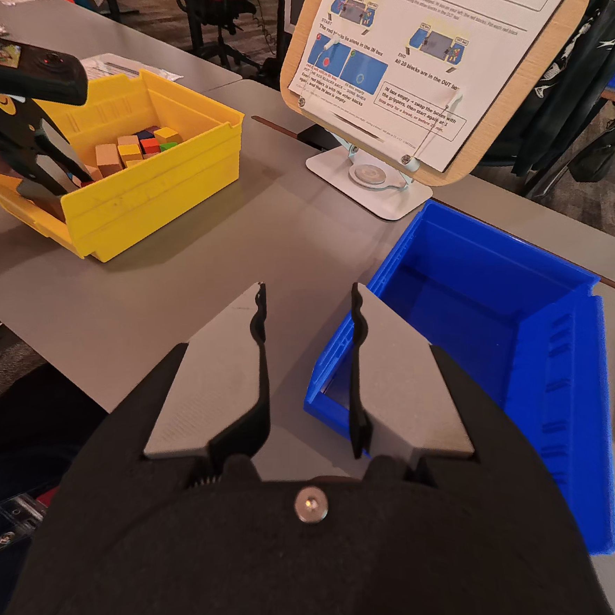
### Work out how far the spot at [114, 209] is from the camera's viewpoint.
Roughly 0.331 m.

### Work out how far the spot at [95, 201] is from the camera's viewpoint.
Roughly 0.305 m.

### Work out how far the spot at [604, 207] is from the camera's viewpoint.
Roughly 2.261 m.

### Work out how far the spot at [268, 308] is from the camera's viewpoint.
Roughly 0.357 m.

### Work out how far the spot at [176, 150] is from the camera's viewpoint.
Roughly 0.357 m.

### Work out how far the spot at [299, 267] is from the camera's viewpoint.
Roughly 0.405 m.

